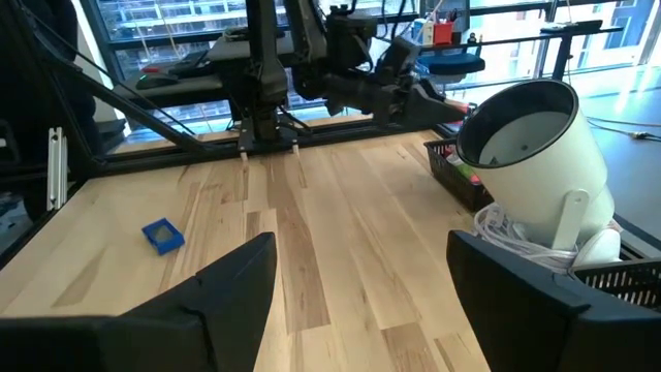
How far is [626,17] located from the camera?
12.734ft

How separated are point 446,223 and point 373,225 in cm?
9.9

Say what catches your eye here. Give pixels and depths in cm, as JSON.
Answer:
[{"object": "table", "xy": [248, 222], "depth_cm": 48.4}]

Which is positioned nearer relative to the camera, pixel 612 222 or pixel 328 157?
pixel 612 222

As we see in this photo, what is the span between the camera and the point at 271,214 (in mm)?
499

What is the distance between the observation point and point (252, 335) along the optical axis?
3.25 inches

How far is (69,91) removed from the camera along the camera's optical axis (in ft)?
1.961

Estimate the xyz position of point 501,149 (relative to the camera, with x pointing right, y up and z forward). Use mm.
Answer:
(187, 42, 378)

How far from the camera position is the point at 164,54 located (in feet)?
10.493

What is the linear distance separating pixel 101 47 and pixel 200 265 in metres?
3.607

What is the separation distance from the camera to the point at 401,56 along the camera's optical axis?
452 mm

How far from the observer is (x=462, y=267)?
0.096 metres

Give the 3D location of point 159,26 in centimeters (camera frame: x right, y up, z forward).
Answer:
(-166.8, 149.7, 309.4)

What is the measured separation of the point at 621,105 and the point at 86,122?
13.911 feet

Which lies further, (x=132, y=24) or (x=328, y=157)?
(x=132, y=24)

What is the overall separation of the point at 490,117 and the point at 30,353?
387 mm

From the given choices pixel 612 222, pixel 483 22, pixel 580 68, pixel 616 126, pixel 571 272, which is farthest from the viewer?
pixel 580 68

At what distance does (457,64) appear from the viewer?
283.3 centimetres
